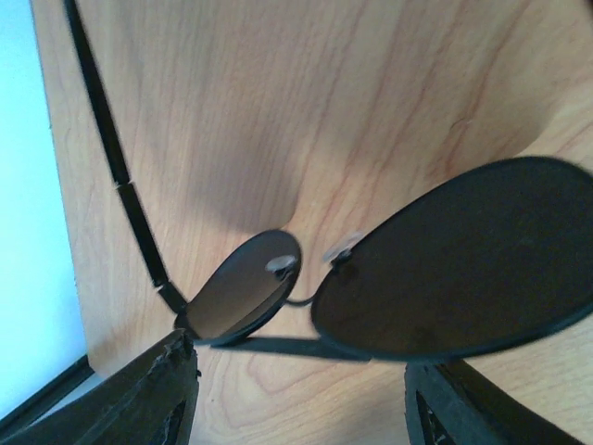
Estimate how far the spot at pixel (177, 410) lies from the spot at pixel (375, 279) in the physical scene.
0.055 metres
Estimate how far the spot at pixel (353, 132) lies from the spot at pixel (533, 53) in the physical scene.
0.047 metres
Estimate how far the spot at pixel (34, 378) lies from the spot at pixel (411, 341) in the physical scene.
0.611 metres
